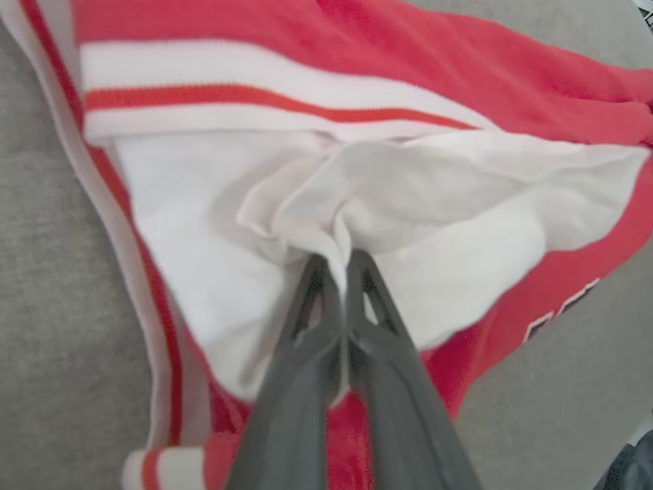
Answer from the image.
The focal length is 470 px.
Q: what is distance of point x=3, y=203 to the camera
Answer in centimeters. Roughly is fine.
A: about 11 cm
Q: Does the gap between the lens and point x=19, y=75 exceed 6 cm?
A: yes
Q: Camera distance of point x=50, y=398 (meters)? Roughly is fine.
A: about 0.11 m
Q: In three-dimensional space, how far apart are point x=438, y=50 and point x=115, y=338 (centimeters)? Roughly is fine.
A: about 17 cm
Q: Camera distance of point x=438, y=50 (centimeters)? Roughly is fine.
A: about 20 cm
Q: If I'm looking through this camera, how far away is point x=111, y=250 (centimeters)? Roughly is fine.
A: about 12 cm
